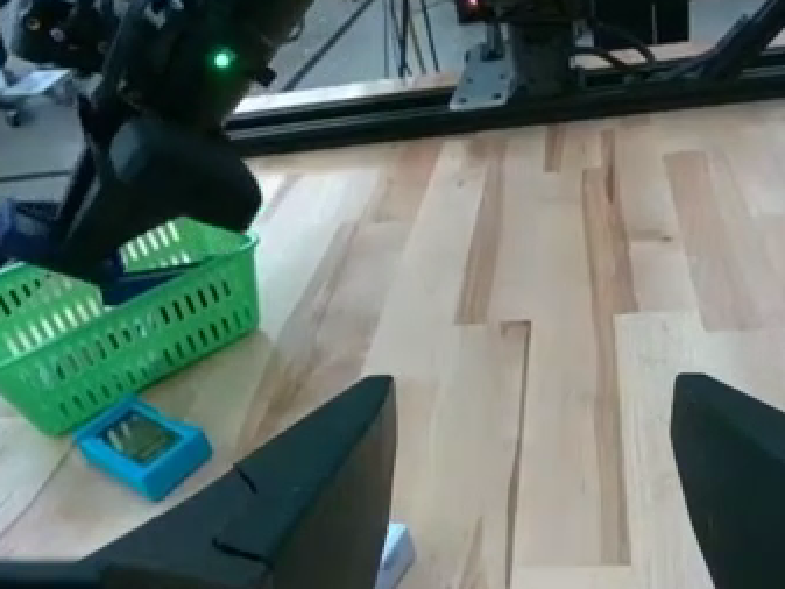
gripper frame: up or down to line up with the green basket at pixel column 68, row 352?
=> down
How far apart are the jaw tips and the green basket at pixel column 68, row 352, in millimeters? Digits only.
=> 332
